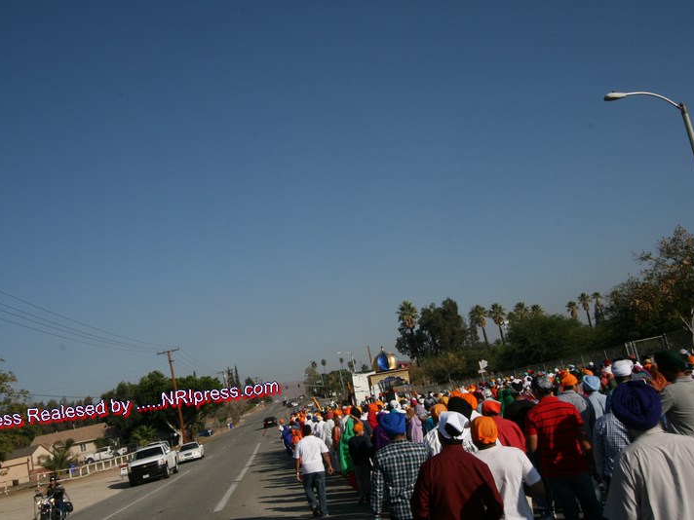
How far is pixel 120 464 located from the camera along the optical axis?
4679 cm

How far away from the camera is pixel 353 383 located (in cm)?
3541

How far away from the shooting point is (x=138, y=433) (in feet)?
206

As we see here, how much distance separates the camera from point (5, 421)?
44.5m

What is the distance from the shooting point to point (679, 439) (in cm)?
346

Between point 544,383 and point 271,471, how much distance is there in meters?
18.3

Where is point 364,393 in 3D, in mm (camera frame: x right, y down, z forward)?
(955, 7540, 35264)

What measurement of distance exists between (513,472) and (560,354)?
4842 cm

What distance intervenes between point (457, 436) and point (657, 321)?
110 ft

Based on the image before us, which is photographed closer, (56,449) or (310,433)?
(310,433)

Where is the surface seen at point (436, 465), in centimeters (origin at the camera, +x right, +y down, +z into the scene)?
(61, 141, 430)

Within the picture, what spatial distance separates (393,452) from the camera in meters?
5.79

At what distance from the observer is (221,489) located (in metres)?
19.2

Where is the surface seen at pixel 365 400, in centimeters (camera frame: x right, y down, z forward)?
(92, 724, 3223)

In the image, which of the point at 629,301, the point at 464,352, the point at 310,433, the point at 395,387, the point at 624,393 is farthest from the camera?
the point at 464,352

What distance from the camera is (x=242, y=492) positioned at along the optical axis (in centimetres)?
1768

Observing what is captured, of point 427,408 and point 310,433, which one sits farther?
point 427,408

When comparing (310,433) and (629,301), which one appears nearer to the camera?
(310,433)

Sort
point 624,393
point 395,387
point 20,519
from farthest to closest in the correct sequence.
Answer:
point 395,387 > point 20,519 > point 624,393

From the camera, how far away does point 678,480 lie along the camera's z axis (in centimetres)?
337

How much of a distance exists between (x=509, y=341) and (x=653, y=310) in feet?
87.6

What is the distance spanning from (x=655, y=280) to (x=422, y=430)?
23.6m

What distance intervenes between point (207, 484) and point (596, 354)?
19934mm
